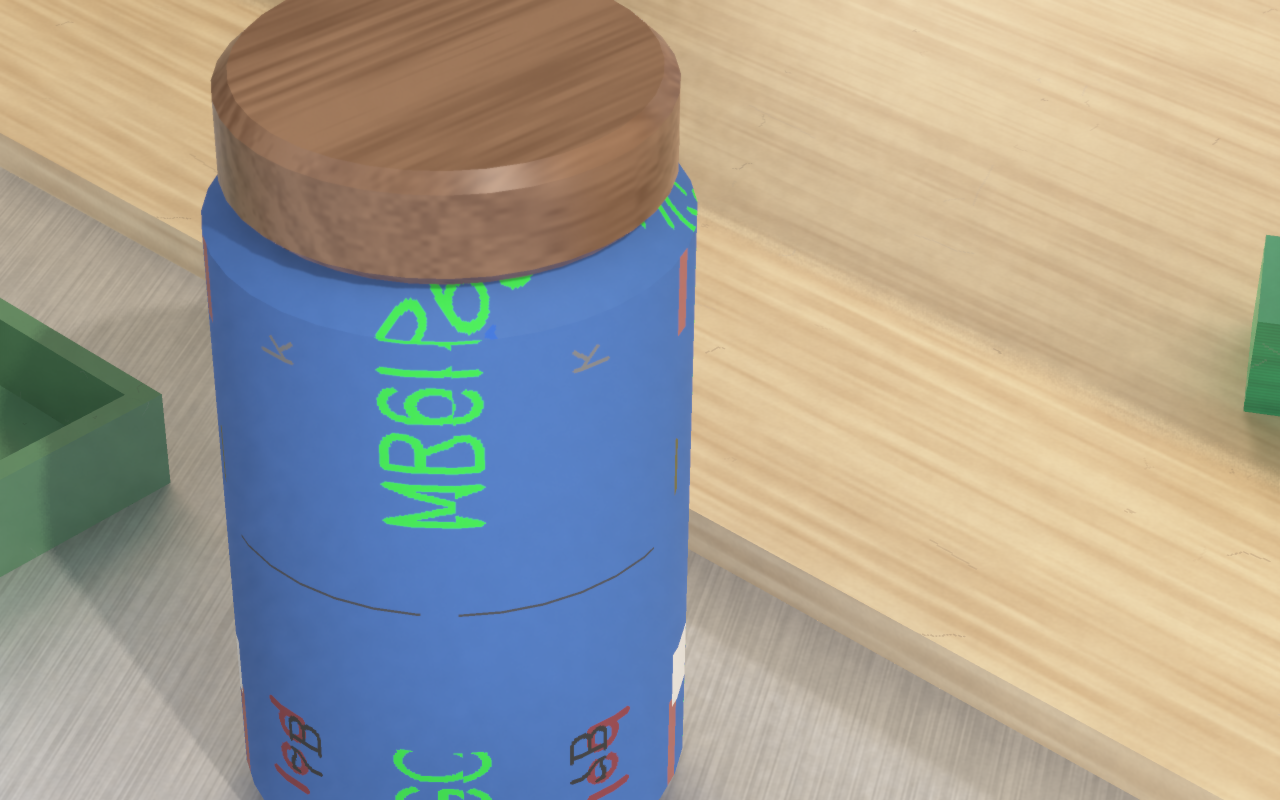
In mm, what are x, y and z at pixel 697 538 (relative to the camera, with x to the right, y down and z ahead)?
(9, 21, 447)

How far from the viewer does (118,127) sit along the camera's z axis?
1.777 ft

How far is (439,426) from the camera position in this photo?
1.111 ft

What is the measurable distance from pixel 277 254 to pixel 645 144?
45 millimetres

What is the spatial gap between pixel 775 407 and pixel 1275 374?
0.08m

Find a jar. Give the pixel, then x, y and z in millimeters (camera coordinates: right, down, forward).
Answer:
(454, 397), at (-22, 0, 336)

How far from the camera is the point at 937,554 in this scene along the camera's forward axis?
436 mm

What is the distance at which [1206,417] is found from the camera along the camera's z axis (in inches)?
18.40

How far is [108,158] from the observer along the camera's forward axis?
532 mm

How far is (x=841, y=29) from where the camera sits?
22.77 inches

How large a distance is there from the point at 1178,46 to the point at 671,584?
0.24 meters

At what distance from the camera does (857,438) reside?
461 millimetres

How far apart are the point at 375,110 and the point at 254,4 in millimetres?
257

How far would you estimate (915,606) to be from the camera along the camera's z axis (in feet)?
1.40

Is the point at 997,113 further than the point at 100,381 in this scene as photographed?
Yes

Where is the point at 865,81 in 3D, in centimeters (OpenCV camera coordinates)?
(4.4, -6.2, 56.0)

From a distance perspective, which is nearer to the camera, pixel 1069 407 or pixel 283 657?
pixel 283 657

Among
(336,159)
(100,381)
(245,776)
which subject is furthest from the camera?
(100,381)
